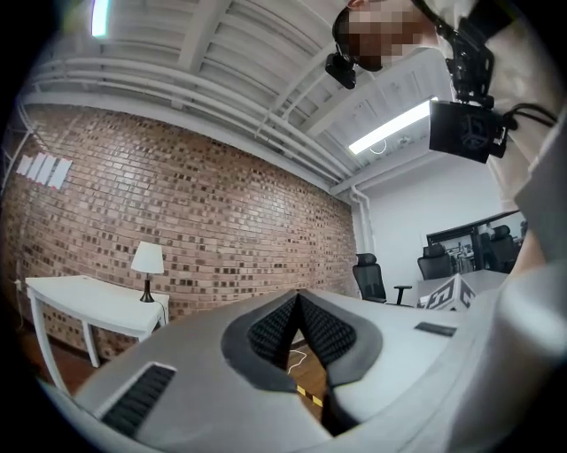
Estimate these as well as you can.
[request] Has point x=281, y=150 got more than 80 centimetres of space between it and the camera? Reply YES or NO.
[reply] YES
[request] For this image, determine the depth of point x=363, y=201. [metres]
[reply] About 2.402 metres.
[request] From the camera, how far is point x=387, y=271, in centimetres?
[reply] 195.1 centimetres.
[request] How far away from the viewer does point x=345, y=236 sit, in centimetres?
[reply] Looks like 242.2 centimetres.
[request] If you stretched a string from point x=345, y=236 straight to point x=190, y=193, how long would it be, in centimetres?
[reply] About 246.6 centimetres apart.
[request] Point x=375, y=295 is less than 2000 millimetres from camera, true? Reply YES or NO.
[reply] YES
